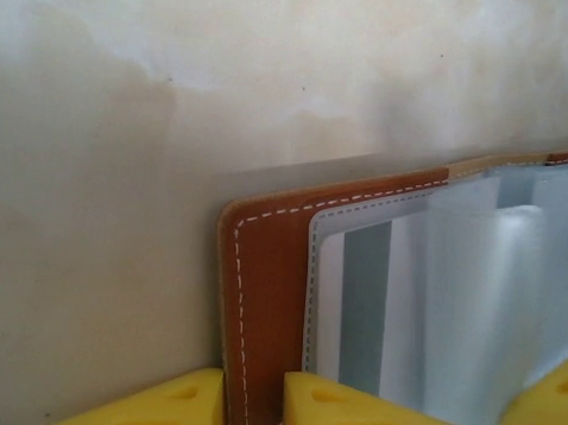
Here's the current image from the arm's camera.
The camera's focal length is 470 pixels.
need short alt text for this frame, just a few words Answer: Stitched holder with clear plastic sleeves
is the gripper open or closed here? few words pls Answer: at least partly open
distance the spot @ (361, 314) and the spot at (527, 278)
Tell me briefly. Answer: Just about 66 mm.
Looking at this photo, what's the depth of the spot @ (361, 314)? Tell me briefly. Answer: Close to 101 mm.
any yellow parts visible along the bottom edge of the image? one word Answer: Yes
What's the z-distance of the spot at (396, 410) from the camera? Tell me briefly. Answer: Roughly 73 mm from the viewpoint.
